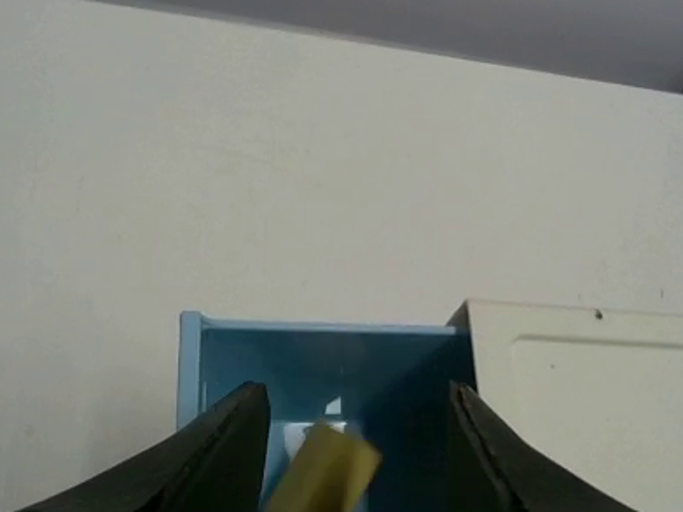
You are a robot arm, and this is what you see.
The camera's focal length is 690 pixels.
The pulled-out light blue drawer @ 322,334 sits 22mm from the gripper's fingertips.
